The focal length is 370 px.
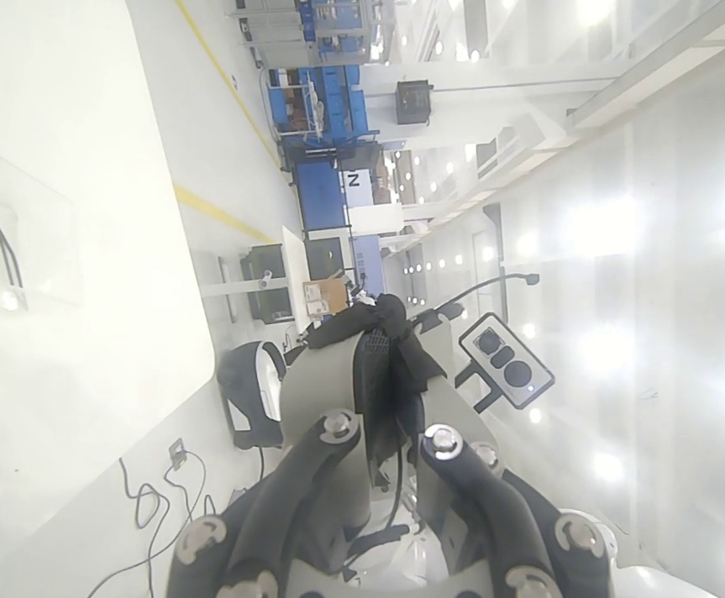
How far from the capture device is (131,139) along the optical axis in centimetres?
56.7

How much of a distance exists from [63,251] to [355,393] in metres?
0.399

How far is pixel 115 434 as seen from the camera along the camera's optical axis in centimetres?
39.4

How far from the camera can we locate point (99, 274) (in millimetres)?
433

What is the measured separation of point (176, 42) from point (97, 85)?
287.5cm

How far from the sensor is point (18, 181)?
1.182 feet

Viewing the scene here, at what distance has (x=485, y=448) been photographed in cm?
8.5

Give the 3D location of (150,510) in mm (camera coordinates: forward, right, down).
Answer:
(1441, -804, 826)

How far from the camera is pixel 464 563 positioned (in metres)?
0.071

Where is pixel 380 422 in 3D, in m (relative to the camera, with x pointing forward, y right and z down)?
(0.117, 0.007, 0.041)

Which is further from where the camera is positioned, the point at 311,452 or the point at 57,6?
the point at 57,6

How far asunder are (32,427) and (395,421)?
1.072 ft

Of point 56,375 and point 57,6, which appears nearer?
point 56,375

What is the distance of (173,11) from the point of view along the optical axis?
9.574 ft

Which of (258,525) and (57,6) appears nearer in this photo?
(258,525)

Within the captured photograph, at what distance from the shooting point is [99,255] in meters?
0.441

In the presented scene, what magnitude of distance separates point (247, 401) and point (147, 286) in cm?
192.2
